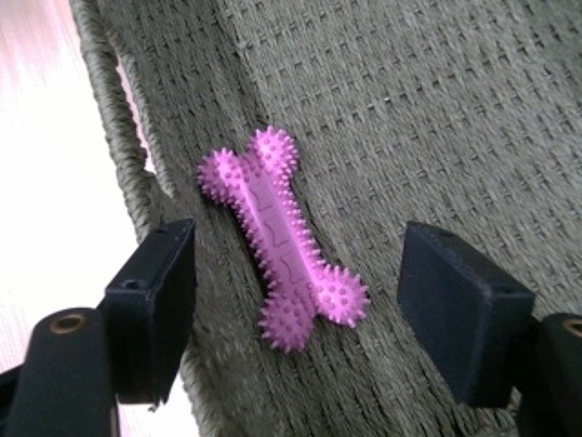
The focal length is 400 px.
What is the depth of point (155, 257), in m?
0.08
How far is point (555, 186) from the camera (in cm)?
21.7
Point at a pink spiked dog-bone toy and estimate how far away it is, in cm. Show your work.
Location: (315, 288)
Opposite edges: (248, 152), (316, 315)
Span in pixels = √((316 - 248)² + (315 - 152)²) = 177 px
Physical span ≈ 9.3 cm
Distance from the camera = focal length · physical span / span in pixels = 400 · 9.3 / 177 = 21.0 cm
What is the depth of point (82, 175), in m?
0.27
